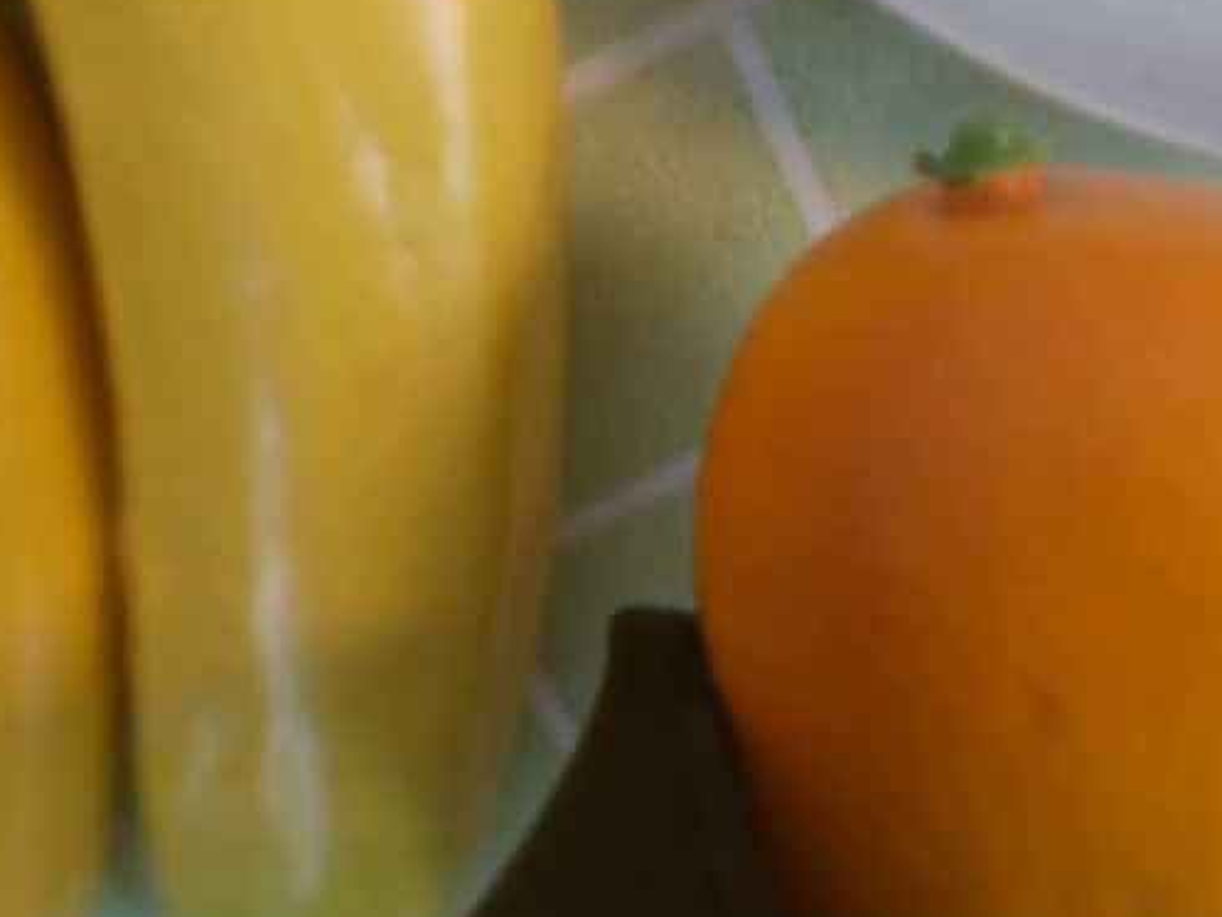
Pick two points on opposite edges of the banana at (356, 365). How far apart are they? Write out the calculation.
Real size ≈ 3.4 cm
Endpoints: (118, 408), (561, 328)
Apparent size = √((561 − 118)² + (408 − 328)²) = 450 px
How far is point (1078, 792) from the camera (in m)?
0.076
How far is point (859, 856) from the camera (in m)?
0.082
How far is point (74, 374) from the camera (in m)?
0.114
